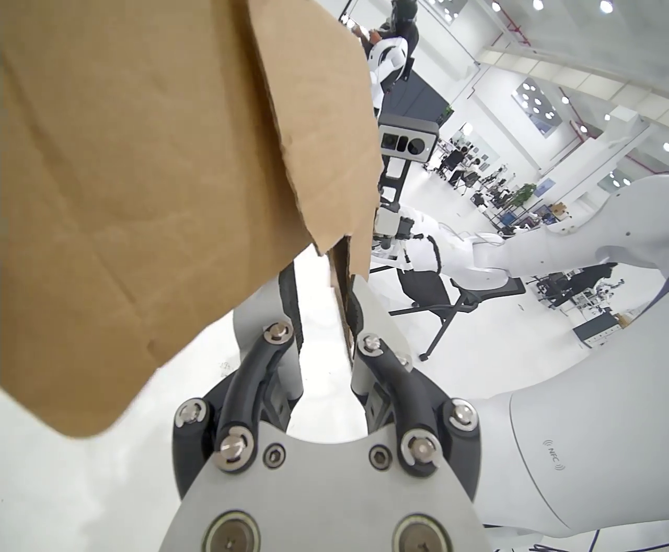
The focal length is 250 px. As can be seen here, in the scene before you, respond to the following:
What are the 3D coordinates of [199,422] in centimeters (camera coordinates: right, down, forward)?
(-3.5, 3.9, 6.9)

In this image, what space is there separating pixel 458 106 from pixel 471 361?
6745 millimetres

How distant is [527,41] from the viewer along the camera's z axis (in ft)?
16.896

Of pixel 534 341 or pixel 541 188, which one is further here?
pixel 541 188

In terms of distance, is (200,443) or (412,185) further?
(412,185)

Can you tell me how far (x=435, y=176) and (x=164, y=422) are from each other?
740.3 centimetres

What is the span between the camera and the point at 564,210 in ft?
18.066

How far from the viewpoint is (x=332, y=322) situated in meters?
0.564

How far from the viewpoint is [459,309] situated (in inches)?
55.67

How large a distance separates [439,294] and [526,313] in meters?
3.572

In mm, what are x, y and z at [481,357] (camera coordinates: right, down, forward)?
(1456, 702, 2290)

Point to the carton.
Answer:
(131, 208)

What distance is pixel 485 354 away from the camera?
2.397 meters

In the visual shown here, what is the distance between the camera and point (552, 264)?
0.400 metres

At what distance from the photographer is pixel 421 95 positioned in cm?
508.7

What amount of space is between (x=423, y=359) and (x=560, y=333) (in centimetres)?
446.6

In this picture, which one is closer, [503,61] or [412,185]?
[412,185]

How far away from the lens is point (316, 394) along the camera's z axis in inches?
17.27
